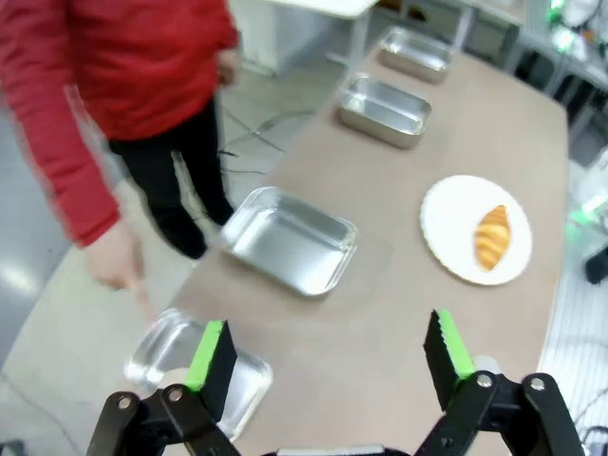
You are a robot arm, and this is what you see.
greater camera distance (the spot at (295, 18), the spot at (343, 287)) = spot at (295, 18)
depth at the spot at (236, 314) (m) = 0.507
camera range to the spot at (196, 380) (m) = 0.102
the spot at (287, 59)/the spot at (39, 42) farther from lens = spot at (287, 59)
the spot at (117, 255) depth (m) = 0.426
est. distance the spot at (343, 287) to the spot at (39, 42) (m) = 0.585
